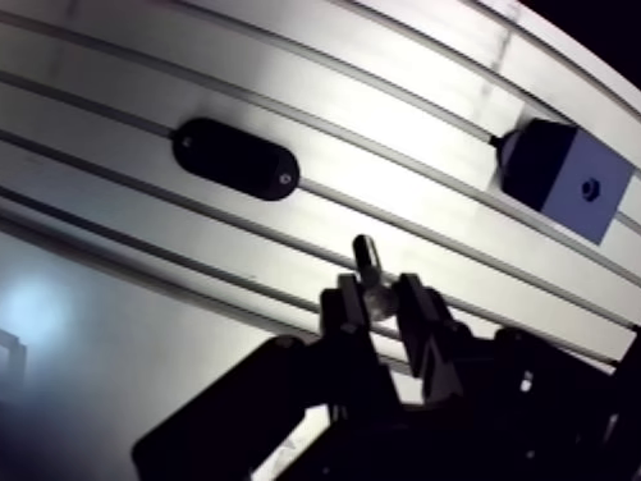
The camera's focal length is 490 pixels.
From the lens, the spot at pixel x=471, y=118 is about 0.394 meters away.
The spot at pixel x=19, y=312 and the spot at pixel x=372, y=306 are 0.375 meters apart.
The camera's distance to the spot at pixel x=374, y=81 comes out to 0.383 meters.
